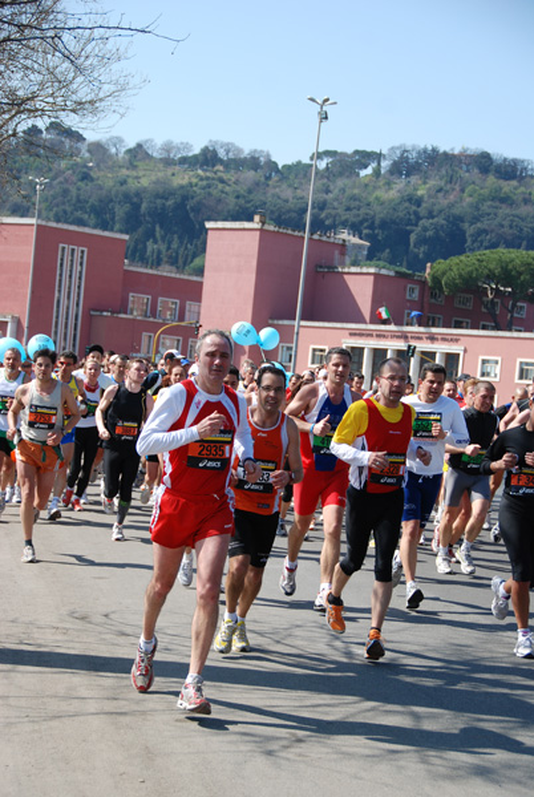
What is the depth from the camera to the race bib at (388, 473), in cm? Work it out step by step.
Edge pixels: (369, 473), (405, 473)
Actual span across the view ≈ 25.6 cm
Span in the image = 405 − 369 = 36 px
Focal length ≈ 1030 px
Depth = focal length × actual span / span in the image = 1030 × 25.6 / 36 = 732.4 cm
